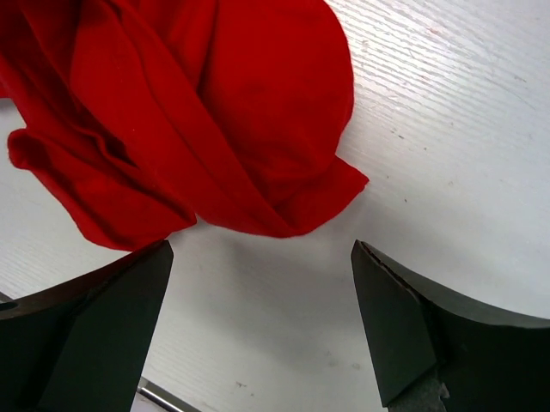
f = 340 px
Input: gap between jaw tips and the red cloth at x=168, y=111, in m?
Output: roughly 0.069 meters
